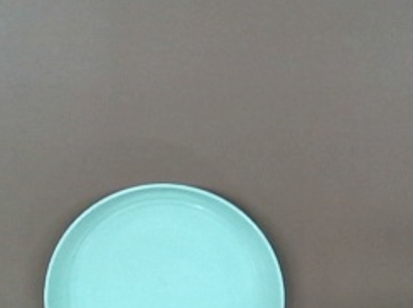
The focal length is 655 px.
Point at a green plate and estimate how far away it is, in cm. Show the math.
Location: (164, 298)
Opposite edges: (44, 299), (285, 299)
Apparent span = 285 - 44 = 241 px
Actual span ≈ 20.1 cm
Distance from the camera = focal length * actual span / apparent span = 655 * 20.1 / 241 = 54.6 cm
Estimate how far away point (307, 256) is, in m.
0.558
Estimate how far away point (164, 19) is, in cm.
53.3
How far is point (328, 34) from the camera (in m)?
0.533
